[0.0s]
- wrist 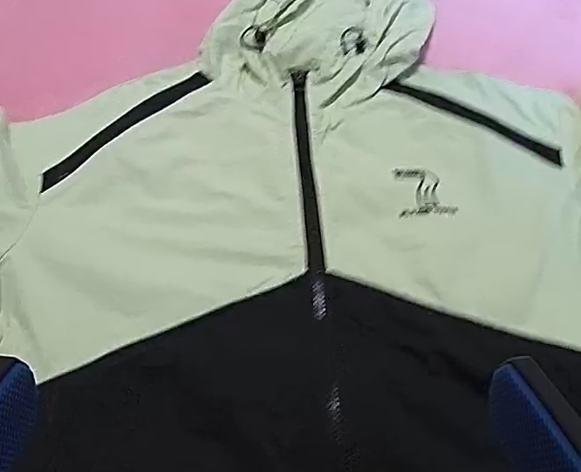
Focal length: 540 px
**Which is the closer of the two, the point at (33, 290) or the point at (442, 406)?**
The point at (442, 406) is nearer.

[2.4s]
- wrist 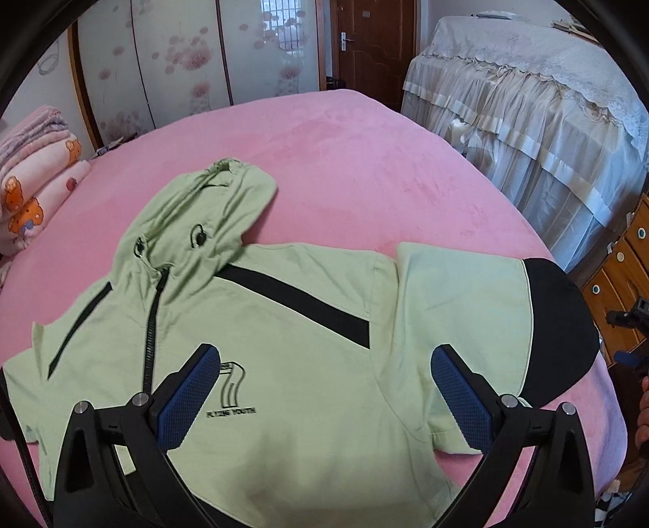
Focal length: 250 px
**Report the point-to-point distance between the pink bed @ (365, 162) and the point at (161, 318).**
Estimated: 17.2 inches.

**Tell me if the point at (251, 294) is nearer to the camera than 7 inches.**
No

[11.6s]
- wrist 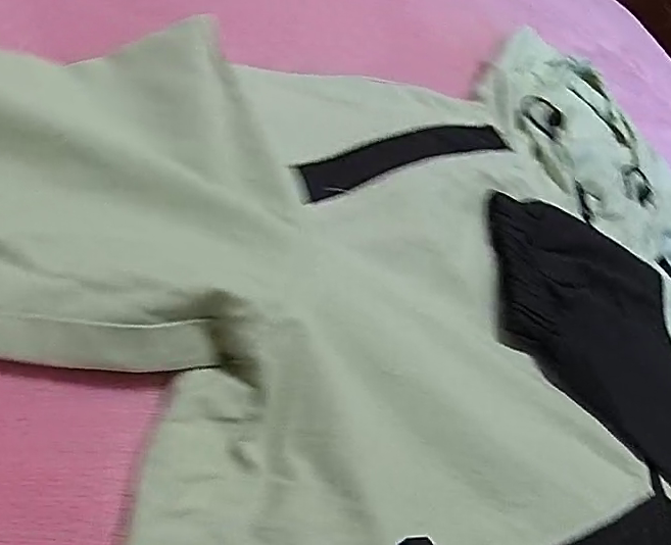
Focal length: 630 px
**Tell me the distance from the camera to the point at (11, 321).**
Somewhere near 7.3 inches.

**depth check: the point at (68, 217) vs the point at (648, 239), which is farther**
The point at (648, 239) is the farther one.

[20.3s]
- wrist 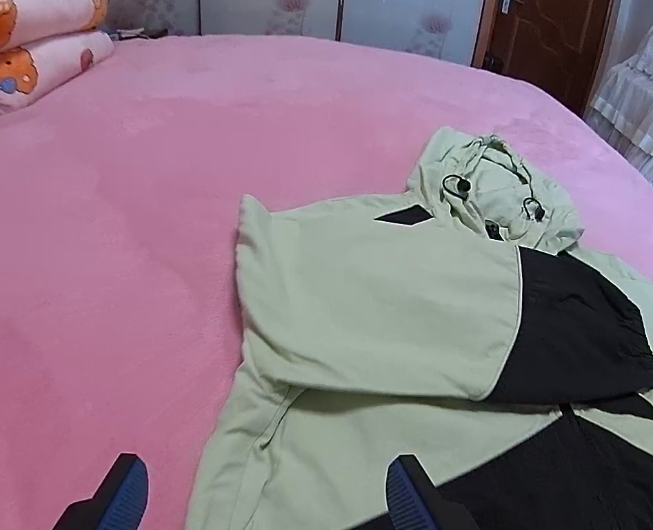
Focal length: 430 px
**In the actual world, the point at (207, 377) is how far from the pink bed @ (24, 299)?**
I get 7.8 inches.

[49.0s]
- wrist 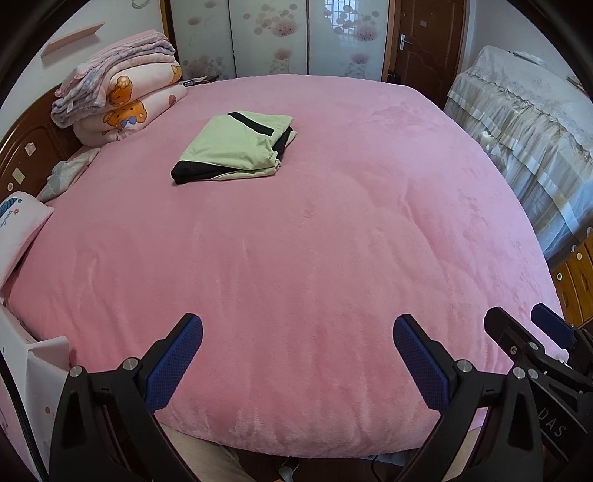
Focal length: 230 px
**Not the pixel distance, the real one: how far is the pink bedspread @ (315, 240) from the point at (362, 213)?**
I'd say 4.5 inches.

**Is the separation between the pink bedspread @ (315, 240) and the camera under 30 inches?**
Yes

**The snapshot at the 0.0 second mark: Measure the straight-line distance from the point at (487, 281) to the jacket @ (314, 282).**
approx 5.1 inches

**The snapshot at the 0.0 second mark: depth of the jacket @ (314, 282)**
I'd say 15.1 inches.

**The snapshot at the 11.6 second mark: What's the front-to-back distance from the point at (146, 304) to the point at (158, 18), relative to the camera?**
7.3 inches.

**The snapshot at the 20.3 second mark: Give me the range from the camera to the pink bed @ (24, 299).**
About 12.4 inches from the camera.

